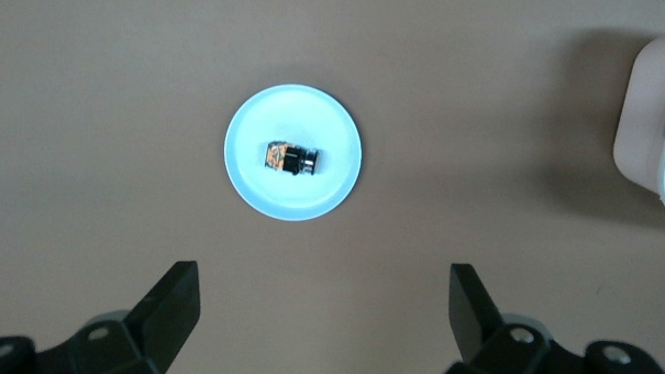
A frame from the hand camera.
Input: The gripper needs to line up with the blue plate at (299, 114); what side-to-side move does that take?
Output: 6.1 centimetres left
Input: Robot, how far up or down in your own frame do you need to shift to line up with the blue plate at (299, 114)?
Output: 4.0 centimetres up
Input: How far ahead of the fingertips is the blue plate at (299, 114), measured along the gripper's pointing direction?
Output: about 42.3 centimetres
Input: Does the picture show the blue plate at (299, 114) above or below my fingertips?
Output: above
